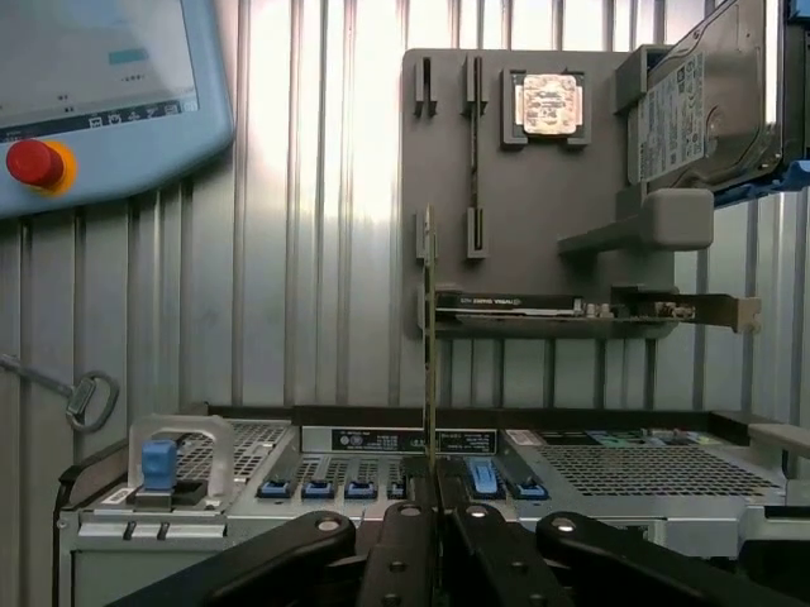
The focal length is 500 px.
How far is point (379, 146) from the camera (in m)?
0.38
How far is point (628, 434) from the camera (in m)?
0.36
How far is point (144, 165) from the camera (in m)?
0.33
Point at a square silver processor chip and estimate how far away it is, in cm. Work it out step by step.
Location: (552, 95)
Endpoints: (551, 73), (551, 134)
Size in the image = 134 - 73 = 61 px
Physical size ≈ 4.4 cm
Depth = focal length * physical size / size in the image = 500 * 4.4 / 61 = 36.1 cm
